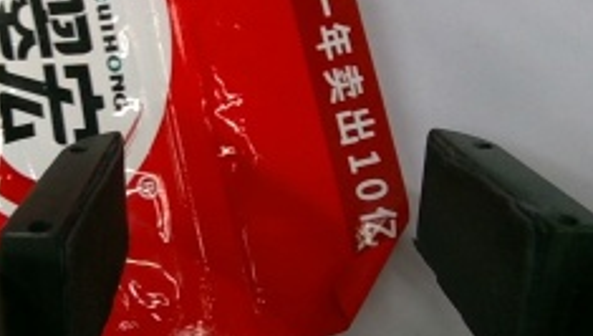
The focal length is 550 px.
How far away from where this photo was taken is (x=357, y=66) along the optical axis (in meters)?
0.115

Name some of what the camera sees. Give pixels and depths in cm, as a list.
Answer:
- red packet [71,82]: 12.4 cm

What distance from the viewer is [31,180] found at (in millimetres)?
123

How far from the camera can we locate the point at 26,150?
0.124 m

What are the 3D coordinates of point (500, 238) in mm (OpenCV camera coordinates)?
(27, 9, 78)

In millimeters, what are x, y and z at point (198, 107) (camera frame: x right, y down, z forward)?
(-22, -14, 120)

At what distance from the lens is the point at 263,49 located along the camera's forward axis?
0.118 metres

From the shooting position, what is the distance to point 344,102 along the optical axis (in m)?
0.115

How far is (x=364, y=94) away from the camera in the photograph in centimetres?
11.5

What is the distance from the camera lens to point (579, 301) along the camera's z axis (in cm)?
7.4

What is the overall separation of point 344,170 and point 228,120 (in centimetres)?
2.7

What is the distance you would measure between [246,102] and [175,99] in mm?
16

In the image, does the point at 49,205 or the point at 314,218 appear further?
the point at 314,218

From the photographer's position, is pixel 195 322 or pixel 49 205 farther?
pixel 195 322

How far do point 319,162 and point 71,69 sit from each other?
0.063 m

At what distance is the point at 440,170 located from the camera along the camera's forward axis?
96mm

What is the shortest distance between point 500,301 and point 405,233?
0.045 metres
